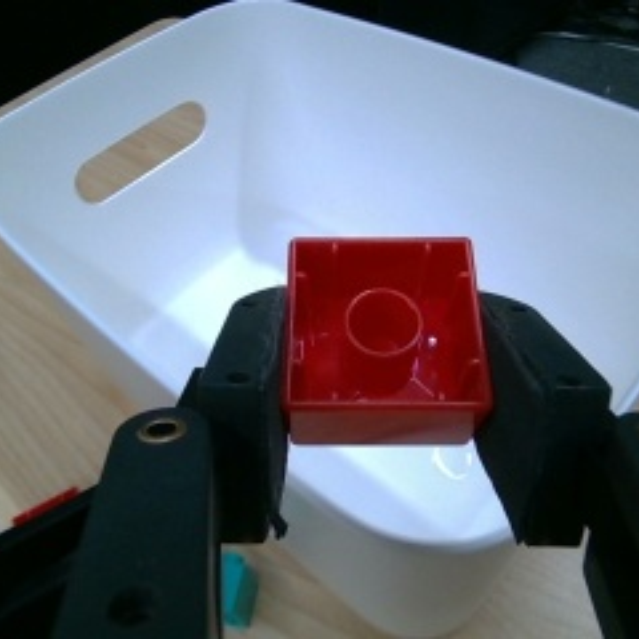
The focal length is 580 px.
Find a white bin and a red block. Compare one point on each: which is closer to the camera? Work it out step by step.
White bin: pixel (624, 174), depth ≈ 22.1 cm
Red block: pixel (382, 336), depth ≈ 10.5 cm
Compare the depths: 10.5 < 22.1
Closer: red block
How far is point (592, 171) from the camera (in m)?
0.230
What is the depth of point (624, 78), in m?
1.618
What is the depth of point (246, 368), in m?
0.078
